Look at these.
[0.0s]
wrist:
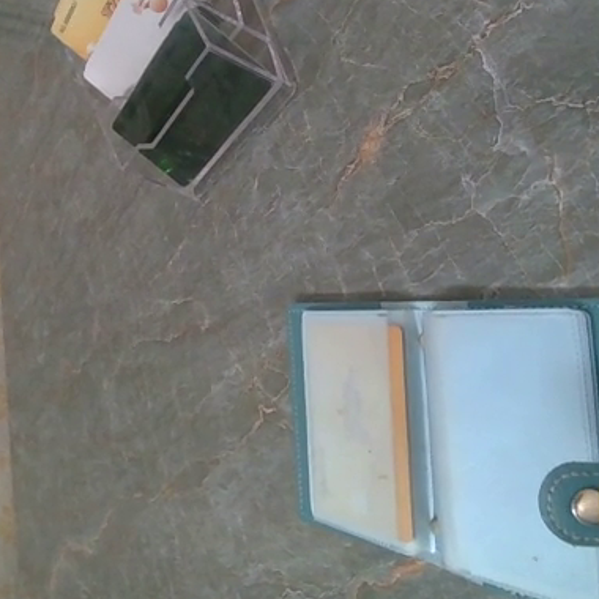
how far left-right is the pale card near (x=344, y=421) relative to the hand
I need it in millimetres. Right 21 millimeters.
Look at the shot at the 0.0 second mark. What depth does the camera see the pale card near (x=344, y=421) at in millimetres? Approximately 267 millimeters.
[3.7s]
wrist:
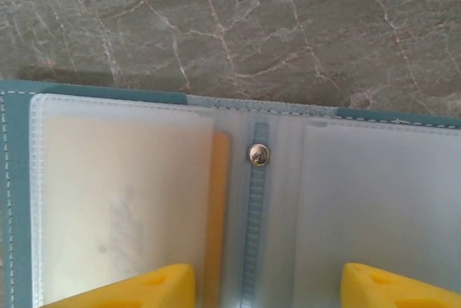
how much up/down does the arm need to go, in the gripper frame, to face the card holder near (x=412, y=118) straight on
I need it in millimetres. Up 43 millimeters.
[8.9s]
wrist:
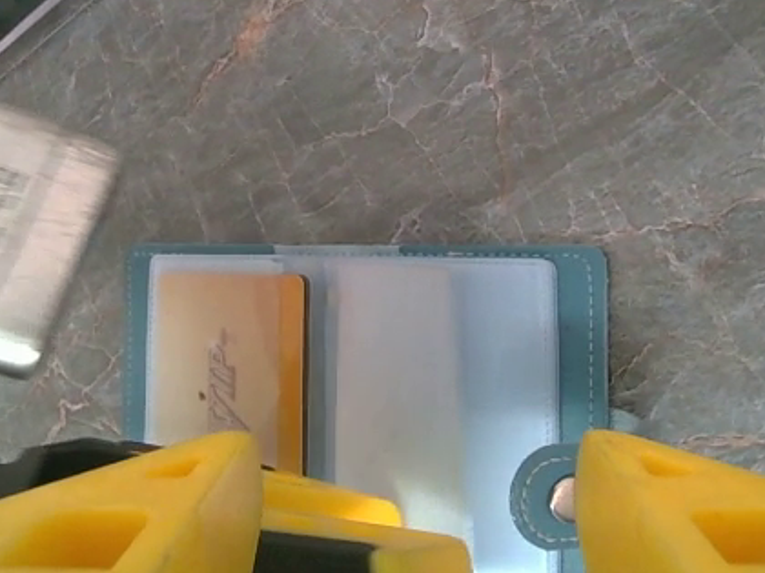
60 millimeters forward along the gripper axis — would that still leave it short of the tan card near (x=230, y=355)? Yes.
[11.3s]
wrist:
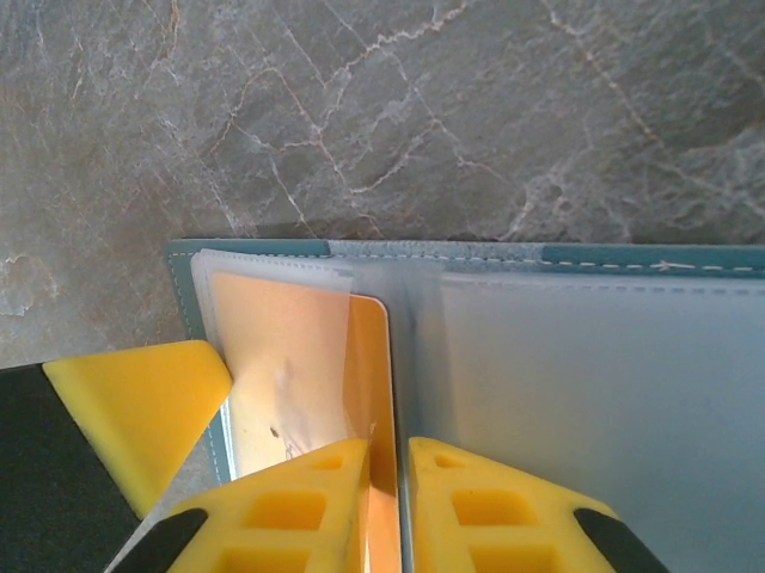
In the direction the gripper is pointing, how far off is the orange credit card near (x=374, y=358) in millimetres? Approximately 7 millimeters.
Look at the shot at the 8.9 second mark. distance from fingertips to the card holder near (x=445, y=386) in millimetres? Approximately 99 millimeters.
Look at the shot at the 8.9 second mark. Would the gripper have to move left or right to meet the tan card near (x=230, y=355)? Left.
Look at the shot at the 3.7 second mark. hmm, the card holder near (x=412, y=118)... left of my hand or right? Right.
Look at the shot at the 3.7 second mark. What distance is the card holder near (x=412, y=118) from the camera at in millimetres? Approximately 90 millimeters.
